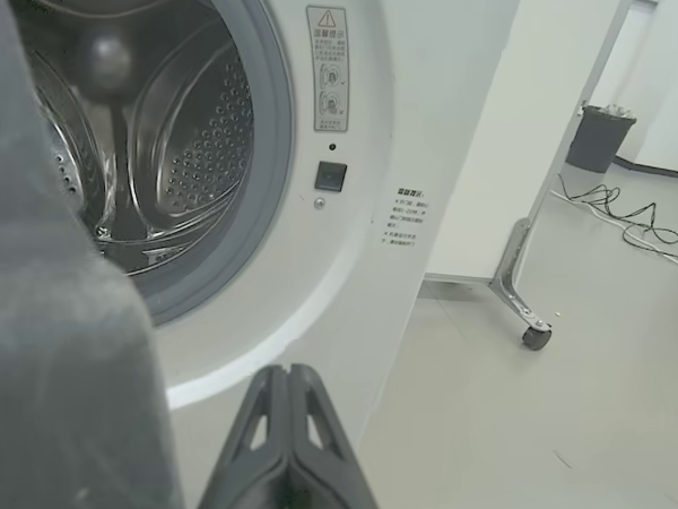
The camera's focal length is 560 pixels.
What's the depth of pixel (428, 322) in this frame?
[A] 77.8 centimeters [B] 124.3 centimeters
B
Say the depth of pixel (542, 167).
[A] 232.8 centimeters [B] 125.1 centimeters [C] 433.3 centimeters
B
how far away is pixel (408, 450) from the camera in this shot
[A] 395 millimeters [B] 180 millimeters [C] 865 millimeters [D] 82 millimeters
C
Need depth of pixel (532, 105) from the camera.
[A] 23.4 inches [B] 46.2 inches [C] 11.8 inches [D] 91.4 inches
B
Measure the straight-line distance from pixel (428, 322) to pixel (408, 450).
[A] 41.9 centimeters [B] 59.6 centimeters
A
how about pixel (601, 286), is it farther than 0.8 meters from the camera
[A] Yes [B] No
A
